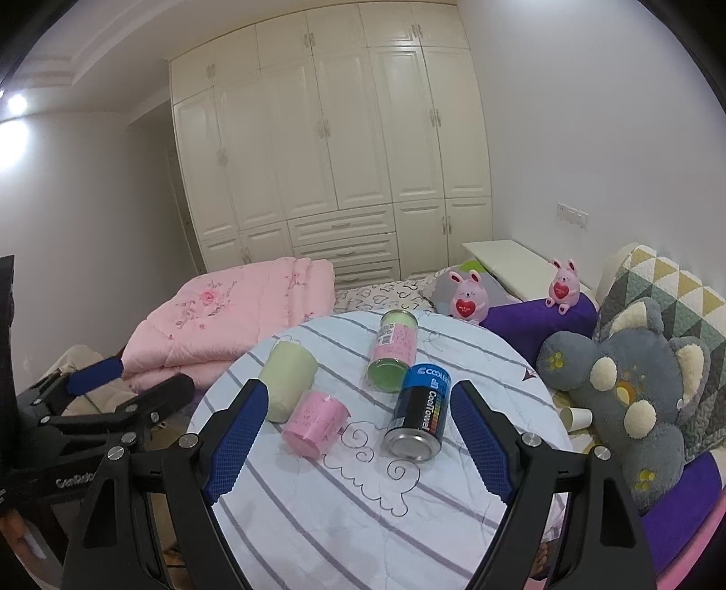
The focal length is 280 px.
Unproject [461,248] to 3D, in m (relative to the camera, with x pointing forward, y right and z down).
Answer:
(2.085, 0.824, -0.498)

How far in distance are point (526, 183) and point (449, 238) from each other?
2.601ft

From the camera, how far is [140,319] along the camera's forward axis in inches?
91.38

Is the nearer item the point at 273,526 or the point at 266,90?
the point at 273,526

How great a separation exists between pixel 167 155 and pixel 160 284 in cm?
172.0

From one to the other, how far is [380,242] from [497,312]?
1429 mm

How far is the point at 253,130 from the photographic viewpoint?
1633 mm

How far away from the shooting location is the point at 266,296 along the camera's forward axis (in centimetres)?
123.1

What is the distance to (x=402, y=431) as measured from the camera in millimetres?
274

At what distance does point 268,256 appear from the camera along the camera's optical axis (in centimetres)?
210.5

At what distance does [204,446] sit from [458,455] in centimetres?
30.0

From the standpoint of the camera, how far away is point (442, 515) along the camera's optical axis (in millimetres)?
222

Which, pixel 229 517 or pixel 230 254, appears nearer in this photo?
pixel 229 517

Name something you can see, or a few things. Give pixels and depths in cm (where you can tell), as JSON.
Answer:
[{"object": "grey plush toy", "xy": [625, 390]}, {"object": "blue-black can", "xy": [420, 414], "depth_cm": 28.3}, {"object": "round table", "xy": [317, 512], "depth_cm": 24.6}, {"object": "pale green cup", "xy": [286, 381], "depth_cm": 37.7}, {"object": "small pink cup", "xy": [316, 430], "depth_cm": 30.2}]

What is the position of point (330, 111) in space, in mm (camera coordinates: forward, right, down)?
(1596, -196, -1404)

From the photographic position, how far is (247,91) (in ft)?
4.809

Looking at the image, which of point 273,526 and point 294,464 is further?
point 294,464

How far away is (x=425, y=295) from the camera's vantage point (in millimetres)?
1516
